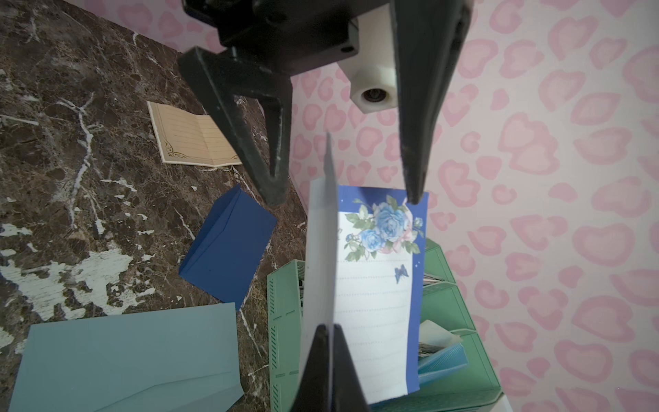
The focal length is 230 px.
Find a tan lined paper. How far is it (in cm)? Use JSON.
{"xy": [191, 139], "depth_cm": 48.2}
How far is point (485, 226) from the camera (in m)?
0.481
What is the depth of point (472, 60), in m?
0.473
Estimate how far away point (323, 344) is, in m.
0.081
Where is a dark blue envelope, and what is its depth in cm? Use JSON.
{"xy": [218, 266], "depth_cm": 40.6}
